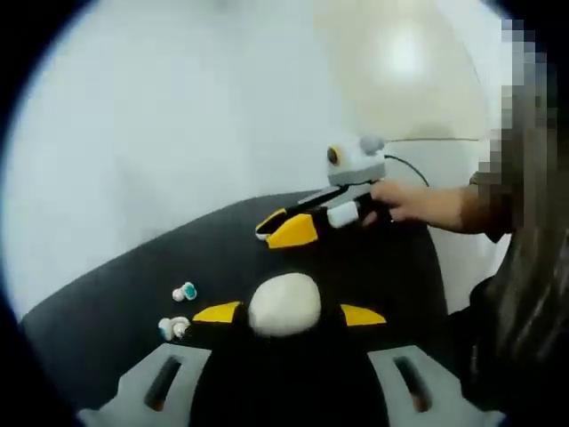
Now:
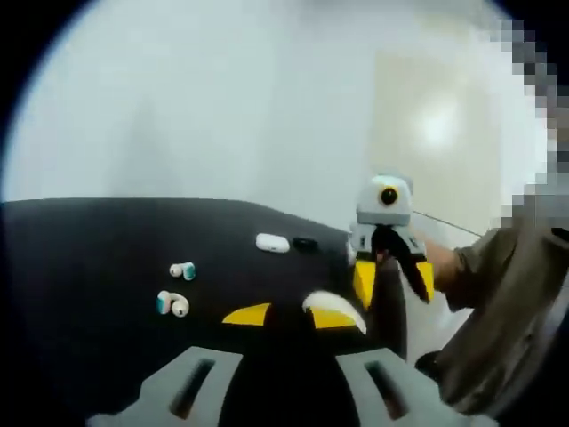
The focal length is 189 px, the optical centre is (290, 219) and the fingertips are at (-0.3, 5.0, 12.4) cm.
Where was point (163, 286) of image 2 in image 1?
[163, 315]
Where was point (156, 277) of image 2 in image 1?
[160, 308]
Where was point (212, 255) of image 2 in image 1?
[212, 267]
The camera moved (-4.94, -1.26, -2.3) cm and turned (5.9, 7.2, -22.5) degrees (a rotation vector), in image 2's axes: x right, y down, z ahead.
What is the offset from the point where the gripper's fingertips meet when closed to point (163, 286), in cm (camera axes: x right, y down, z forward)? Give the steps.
Same point in image 1: (163, 315)
Lens distortion: too large to triangulate
Depth by eye ≈ 14.0 cm
Right of the camera ≈ -12.0 cm
Down from the camera ≈ 6.4 cm
Offset = (right, down, depth) − fingertips = (-12.0, 6.4, 14.0) − (-0.3, 5.0, 12.4) = (-11.7, 1.4, 1.6) cm
Between the fingers? no
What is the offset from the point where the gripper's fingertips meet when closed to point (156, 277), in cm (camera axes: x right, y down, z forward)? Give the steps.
Same point in image 1: (160, 308)
Lens distortion: too large to triangulate
Depth by eye ≈ 14.9 cm
Right of the camera ≈ -13.6 cm
Down from the camera ≈ 5.9 cm
Offset = (right, down, depth) − fingertips = (-13.6, 5.9, 14.9) − (-0.3, 5.0, 12.4) = (-13.3, 0.9, 2.5) cm
Between the fingers? no
